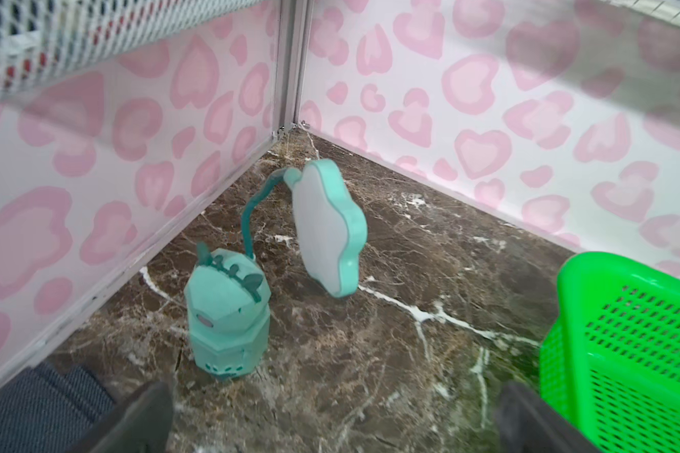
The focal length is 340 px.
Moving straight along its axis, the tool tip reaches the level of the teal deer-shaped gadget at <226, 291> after 11.3cm.
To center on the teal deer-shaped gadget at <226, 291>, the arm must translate left.
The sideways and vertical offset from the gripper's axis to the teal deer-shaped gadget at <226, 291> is 7.0cm left and 6.0cm down.
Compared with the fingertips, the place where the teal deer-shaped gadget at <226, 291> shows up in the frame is higher.
